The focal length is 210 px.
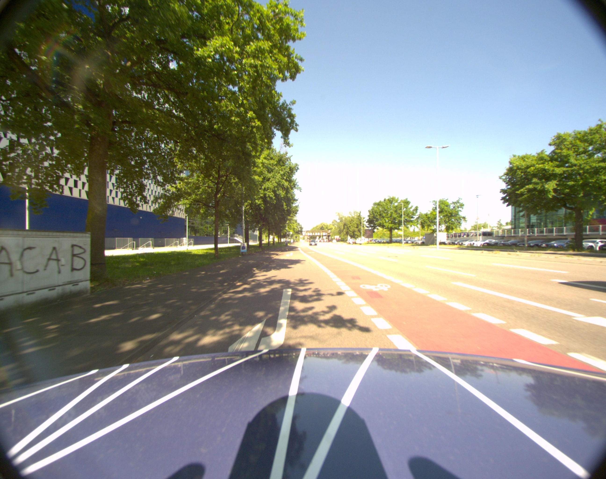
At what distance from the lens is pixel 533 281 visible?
7.24 m

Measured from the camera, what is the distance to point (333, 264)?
44.8ft

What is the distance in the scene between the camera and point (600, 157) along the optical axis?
16192 mm

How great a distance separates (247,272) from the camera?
1053cm

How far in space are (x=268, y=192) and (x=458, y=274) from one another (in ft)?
59.2

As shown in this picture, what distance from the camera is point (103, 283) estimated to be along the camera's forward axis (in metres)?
6.30

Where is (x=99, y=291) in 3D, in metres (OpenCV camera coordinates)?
(-5.80, 1.40, 6.03)

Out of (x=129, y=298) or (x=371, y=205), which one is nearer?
(x=129, y=298)

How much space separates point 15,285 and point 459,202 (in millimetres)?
47989

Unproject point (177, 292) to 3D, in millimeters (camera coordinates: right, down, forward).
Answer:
(-3870, 1547, 6494)

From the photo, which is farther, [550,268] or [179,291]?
[550,268]

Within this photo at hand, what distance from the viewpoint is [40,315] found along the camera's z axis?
172 inches

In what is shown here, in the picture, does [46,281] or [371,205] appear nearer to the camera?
[46,281]

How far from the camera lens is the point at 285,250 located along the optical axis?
33633 mm

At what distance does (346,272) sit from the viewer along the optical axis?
10366 mm

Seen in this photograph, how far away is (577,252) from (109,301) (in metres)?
33.5

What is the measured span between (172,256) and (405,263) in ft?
56.7

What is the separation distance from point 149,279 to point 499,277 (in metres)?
13.5

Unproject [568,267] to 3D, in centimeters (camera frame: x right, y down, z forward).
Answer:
(1230, 119, 992)

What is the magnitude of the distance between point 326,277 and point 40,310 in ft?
26.4

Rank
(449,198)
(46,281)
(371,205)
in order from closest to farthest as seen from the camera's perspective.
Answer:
1. (46,281)
2. (449,198)
3. (371,205)

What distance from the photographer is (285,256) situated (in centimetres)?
2148

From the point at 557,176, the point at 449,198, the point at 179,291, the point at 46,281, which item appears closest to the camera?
the point at 46,281
